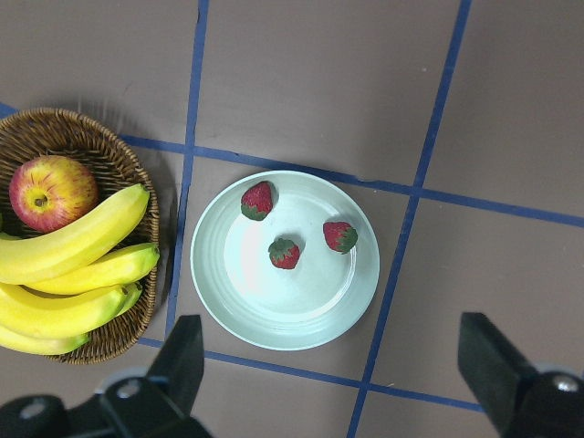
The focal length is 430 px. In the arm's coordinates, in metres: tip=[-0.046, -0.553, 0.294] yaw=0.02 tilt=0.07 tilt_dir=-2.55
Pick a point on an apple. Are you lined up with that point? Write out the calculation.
Apple: at (51, 189)
Going straight down, the gripper lands at: (332, 190)
Offset right in the picture ~ -0.257 m
Offset up in the picture ~ 0.010 m
Picture right, in the arm's axes = (cos(yaw), sin(yaw)) = (cos(0.02), sin(0.02)) = (1.000, 0.020)
Picture up, in the arm's axes = (-sin(yaw), cos(yaw)) = (-0.020, 1.000)
Move = offset right * picture right + offset up * picture up = -0.257 * (1.000, 0.020) + 0.010 * (-0.020, 1.000) = (-0.257, 0.005) m
Goal = tip + move = (-0.046, -0.553) + (-0.257, 0.005) = (-0.303, -0.548) m
Distance to move = sqrt((-0.257)**2 + 0.005**2) = 0.257 m
Lined up (within 0.02 m)? 0.257 >= 0.02, so no
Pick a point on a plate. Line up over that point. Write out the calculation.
Plate: at (301, 307)
Going straight down, the gripper lands at: (332, 190)
Offset right in the picture ~ -0.035 m
Offset up in the picture ~ -0.134 m
Picture right, in the arm's axes = (cos(yaw), sin(yaw)) = (cos(0.02), sin(0.02)) = (1.000, 0.020)
Picture up, in the arm's axes = (-sin(yaw), cos(yaw)) = (-0.020, 1.000)
Move = offset right * picture right + offset up * picture up = -0.035 * (1.000, 0.020) + (-0.134) * (-0.020, 1.000) = (-0.032, -0.135) m
Goal = tip + move = (-0.046, -0.553) + (-0.032, -0.135) = (-0.078, -0.688) m
Distance to move = sqrt((-0.032)**2 + (-0.135)**2) = 0.139 m
Already lined up (within 0.02 m)? 0.139 >= 0.02, so no
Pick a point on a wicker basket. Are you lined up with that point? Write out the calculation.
Wicker basket: at (41, 131)
Going straight down, the gripper lands at: (332, 190)
Offset right in the picture ~ -0.292 m
Offset up in the picture ~ 0.061 m
Picture right, in the arm's axes = (cos(yaw), sin(yaw)) = (cos(0.02), sin(0.02)) = (1.000, 0.020)
Picture up, in the arm's axes = (-sin(yaw), cos(yaw)) = (-0.020, 1.000)
Move = offset right * picture right + offset up * picture up = -0.292 * (1.000, 0.020) + 0.061 * (-0.020, 1.000) = (-0.293, 0.055) m
Goal = tip + move = (-0.046, -0.553) + (-0.293, 0.055) = (-0.339, -0.498) m
Distance to move = sqrt((-0.293)**2 + 0.055**2) = 0.298 m
Lined up (within 0.02 m)? 0.298 >= 0.02, so no
